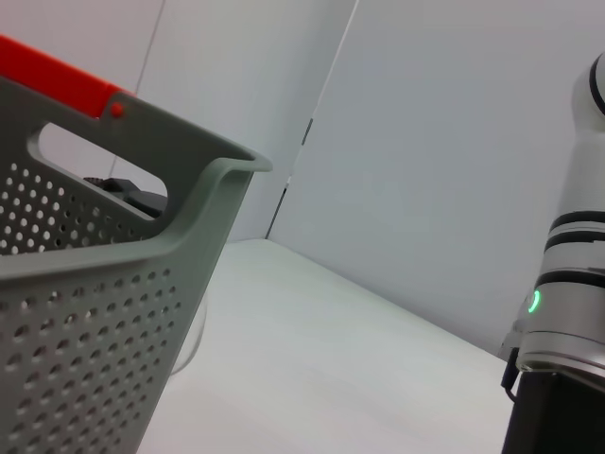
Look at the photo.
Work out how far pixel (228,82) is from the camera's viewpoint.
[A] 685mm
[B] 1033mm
A

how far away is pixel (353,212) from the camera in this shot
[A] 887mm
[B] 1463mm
A

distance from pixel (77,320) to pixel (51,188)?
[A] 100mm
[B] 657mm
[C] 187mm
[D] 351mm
C

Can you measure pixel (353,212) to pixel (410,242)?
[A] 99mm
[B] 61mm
A

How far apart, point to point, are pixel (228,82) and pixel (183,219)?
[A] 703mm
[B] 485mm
B

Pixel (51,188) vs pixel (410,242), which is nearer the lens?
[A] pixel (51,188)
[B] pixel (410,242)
A

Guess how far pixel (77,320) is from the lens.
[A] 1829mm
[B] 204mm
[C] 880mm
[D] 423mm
B

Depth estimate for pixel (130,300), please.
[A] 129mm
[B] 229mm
B

